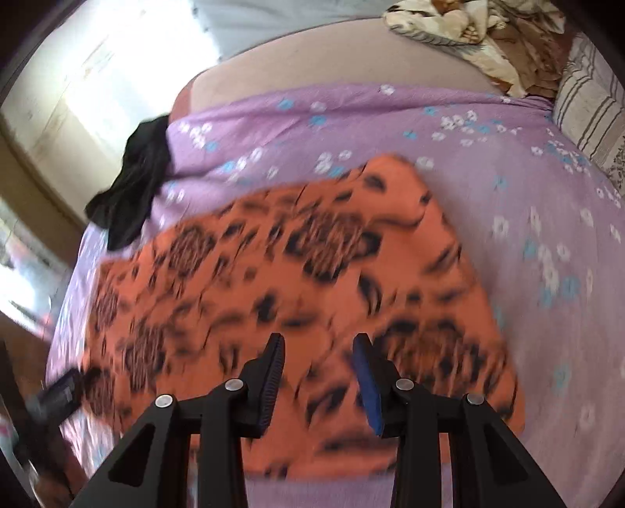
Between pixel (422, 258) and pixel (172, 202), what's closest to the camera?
pixel (422, 258)

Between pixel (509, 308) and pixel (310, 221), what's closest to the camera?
pixel (509, 308)

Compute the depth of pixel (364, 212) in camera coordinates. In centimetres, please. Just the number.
20.6

